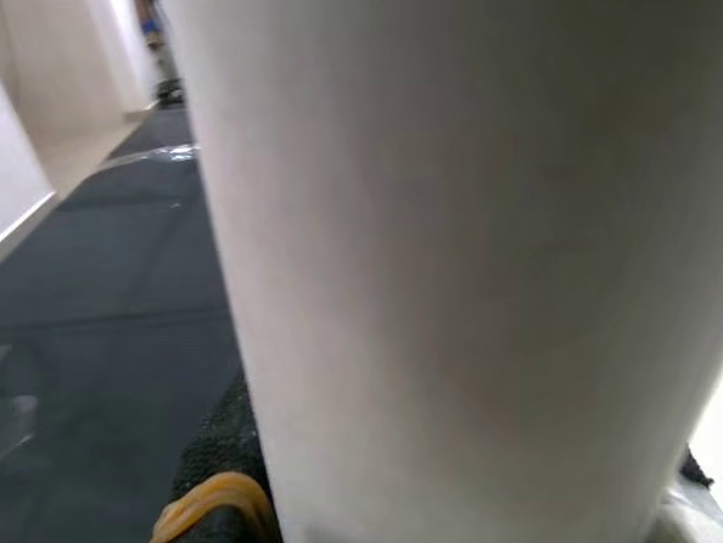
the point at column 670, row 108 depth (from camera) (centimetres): 4
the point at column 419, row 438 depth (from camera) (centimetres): 6
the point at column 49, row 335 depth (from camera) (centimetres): 35
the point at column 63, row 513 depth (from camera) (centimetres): 24
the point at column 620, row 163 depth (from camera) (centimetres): 4
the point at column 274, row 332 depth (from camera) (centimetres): 6
